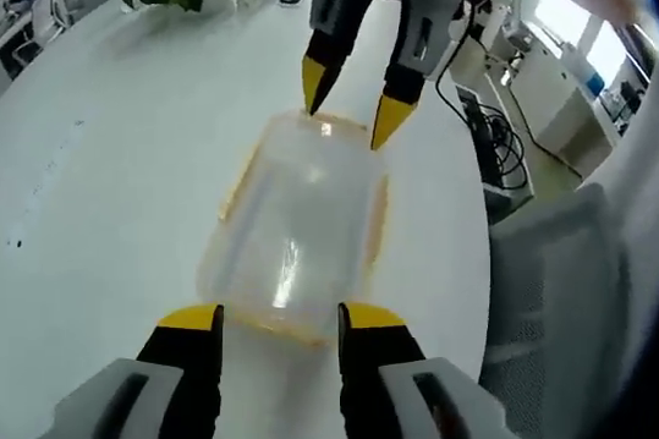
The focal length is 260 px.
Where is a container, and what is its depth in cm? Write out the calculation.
Location: (294, 247)
Edge pixels: (227, 201), (378, 247)
Size in pixels = sqrt((378 - 227)^2 + (247 - 201)^2) = 158 px
Real size: about 15.5 cm
Distance = focal length * real size / size in pixels = 260 * 15.5 / 158 = 25.5 cm
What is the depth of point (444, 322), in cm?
19.9
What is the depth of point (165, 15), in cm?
49.0
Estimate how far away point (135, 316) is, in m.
0.184
